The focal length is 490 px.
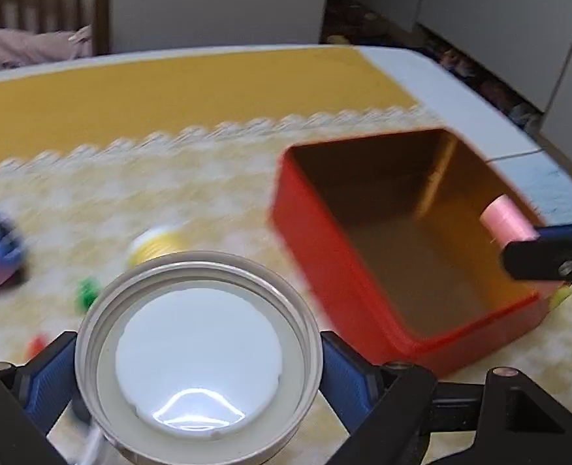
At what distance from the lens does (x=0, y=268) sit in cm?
27.9

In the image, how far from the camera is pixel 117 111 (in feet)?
1.545

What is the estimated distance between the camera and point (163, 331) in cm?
14.5

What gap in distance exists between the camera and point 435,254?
40.1 cm

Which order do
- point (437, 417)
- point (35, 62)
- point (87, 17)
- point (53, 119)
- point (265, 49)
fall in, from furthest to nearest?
point (87, 17), point (35, 62), point (265, 49), point (53, 119), point (437, 417)

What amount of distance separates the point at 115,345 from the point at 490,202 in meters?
0.362

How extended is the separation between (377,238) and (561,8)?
6.775 ft

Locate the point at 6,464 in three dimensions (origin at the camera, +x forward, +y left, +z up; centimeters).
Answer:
(5.8, 4.0, -3.5)

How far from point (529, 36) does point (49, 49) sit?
208.0 cm

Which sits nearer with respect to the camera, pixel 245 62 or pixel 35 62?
pixel 245 62

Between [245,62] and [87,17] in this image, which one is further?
[87,17]

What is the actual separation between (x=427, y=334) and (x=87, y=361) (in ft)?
0.875

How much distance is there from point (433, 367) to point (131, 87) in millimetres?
421

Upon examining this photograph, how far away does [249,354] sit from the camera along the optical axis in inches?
5.69

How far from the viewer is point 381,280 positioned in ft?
1.209

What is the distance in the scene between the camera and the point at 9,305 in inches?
11.51

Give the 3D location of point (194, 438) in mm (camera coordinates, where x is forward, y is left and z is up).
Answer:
(126, 24, -58)

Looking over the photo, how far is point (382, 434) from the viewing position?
3.06 inches

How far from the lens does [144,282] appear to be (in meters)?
0.151

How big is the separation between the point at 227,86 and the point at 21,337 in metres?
0.365

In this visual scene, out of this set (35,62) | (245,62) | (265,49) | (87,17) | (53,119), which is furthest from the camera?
(87,17)

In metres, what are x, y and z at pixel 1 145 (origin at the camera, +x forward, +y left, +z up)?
(0.406, 0.270, 0.084)

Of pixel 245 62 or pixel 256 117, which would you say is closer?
pixel 256 117
